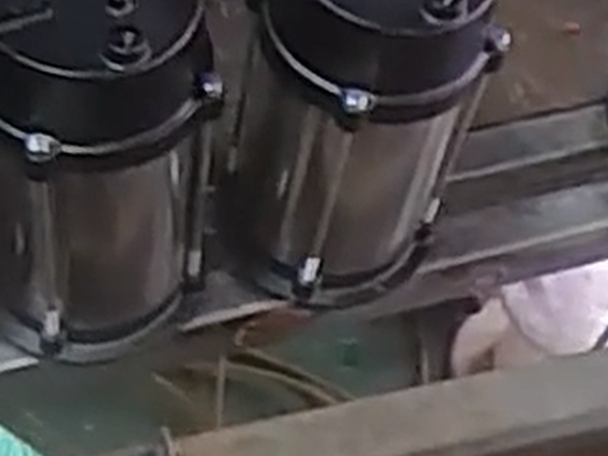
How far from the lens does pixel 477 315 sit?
161.3 centimetres

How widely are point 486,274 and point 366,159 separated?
15.7 centimetres

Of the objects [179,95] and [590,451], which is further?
[590,451]

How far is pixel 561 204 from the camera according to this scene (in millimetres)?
885

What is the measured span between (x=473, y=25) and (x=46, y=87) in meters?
0.21

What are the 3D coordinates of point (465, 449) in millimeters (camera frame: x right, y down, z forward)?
(101, 137, 806)

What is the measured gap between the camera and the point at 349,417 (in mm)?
784

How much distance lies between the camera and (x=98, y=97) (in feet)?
1.95

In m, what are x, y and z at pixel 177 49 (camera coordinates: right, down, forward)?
(-0.060, -0.084, 0.609)

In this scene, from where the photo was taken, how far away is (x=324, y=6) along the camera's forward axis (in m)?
0.63

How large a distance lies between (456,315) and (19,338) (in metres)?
0.95

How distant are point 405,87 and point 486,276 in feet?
0.87

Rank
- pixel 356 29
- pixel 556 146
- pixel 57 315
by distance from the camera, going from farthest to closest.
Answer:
pixel 556 146
pixel 57 315
pixel 356 29

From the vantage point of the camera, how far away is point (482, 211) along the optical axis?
874mm

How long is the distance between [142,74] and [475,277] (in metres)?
0.36

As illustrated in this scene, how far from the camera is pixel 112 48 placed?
0.59 m

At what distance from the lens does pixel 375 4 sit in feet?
2.04

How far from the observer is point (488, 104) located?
3.045 ft

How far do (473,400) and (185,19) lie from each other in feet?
1.04

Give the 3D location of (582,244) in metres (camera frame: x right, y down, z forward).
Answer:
(0.194, 0.011, 0.898)

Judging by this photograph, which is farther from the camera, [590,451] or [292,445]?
[590,451]

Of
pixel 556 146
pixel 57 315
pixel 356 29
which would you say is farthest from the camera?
pixel 556 146
